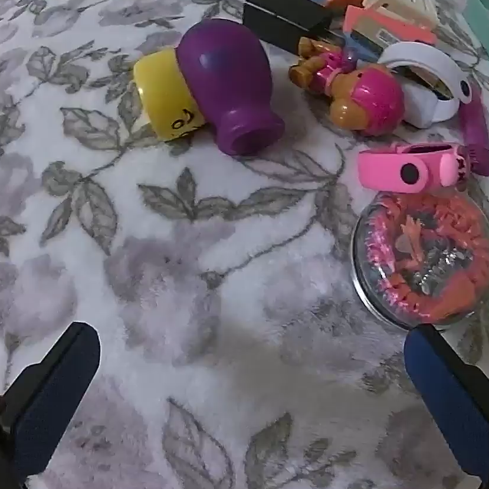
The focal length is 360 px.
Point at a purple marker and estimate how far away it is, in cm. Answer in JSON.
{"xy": [475, 133], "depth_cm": 18.9}
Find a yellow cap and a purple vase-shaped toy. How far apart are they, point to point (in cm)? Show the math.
Yellow cap: pixel (165, 99), depth: about 15.7 cm
Purple vase-shaped toy: pixel (230, 85), depth: about 15.4 cm
Gap across the image: about 3.1 cm
Depth gap = 15.7 - 15.4 = 0.3 cm
Total distance = sqrt(gap across the image^2 + depth gap^2) = sqrt(3.1^2 + 0.3^2) = 3.1 cm
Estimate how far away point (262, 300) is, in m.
0.152
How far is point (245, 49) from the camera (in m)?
0.155
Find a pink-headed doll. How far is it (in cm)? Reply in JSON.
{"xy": [358, 96], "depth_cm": 16.8}
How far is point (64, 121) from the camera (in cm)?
19.6
